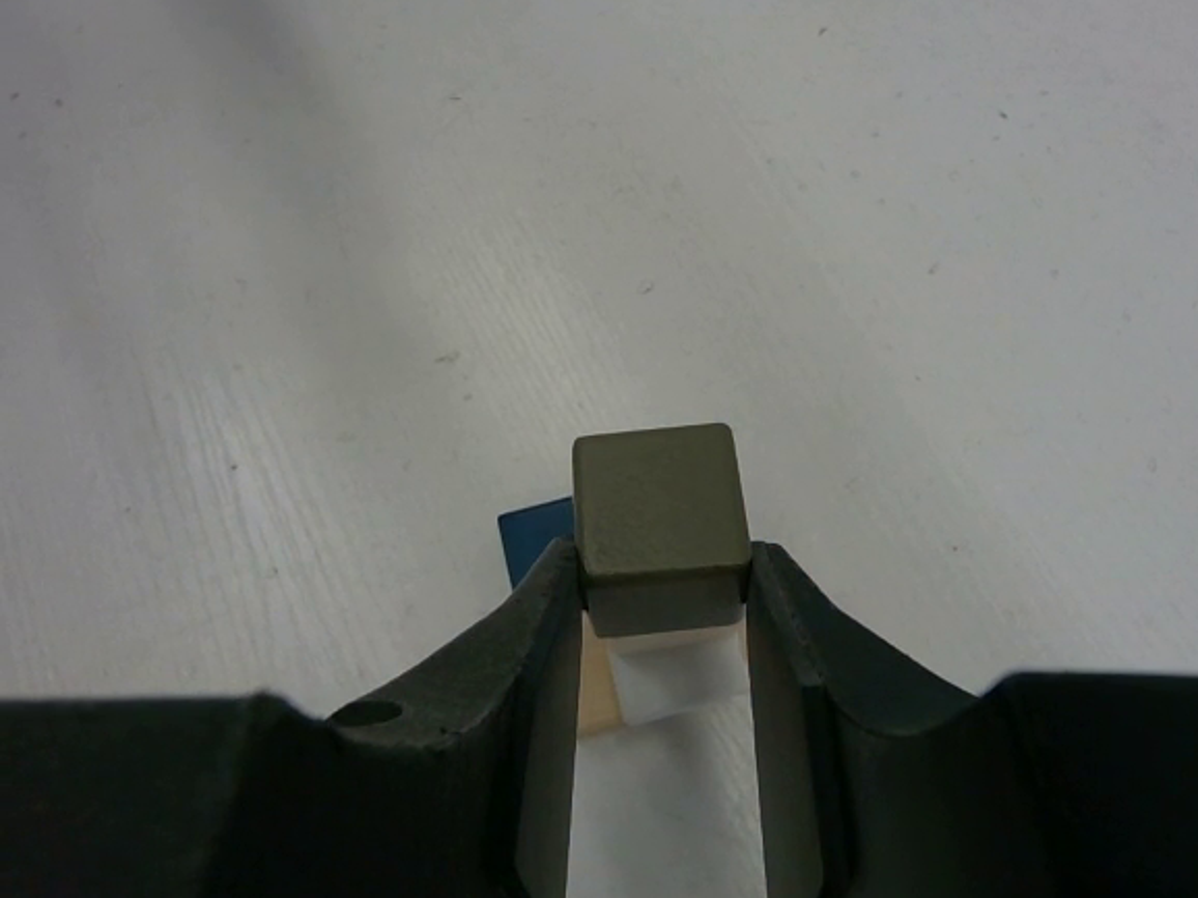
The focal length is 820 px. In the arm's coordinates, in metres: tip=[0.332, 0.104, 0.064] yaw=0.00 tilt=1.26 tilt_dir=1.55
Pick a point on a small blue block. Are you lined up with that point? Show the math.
Small blue block: pixel (531, 527)
Spot straight below the gripper: (672, 540)
Error right in the image ~ -0.034 m
Error up in the image ~ 0.020 m
Image right, in the arm's axes = (cos(yaw), sin(yaw)) = (cos(0.00), sin(0.00)) = (1.000, 0.000)
Image up, in the arm's axes = (-sin(yaw), cos(yaw)) = (0.000, 1.000)
Move = error right * image right + error up * image up = -0.034 * (1.000, 0.000) + 0.020 * (0.000, 1.000) = (-0.034, 0.020) m
Target = tip + move = (0.332, 0.104) + (-0.034, 0.020) = (0.298, 0.124) m
Length of the move = sqrt((-0.034)**2 + 0.020**2) = 0.039 m
Lined up (within 0.02 m)? 0.039 >= 0.02, so no
